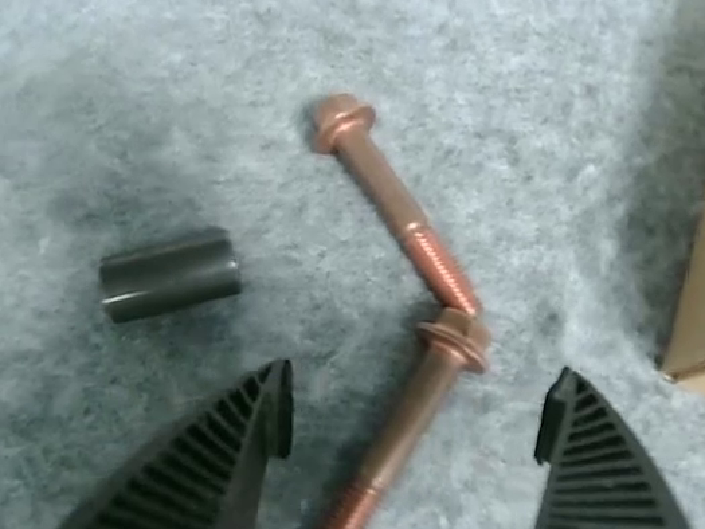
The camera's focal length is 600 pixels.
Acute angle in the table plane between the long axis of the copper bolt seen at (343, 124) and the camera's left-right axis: 64 deg
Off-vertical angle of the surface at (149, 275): 84 deg
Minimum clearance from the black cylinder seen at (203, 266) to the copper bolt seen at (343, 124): 1.5 in
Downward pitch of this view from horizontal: 67 deg
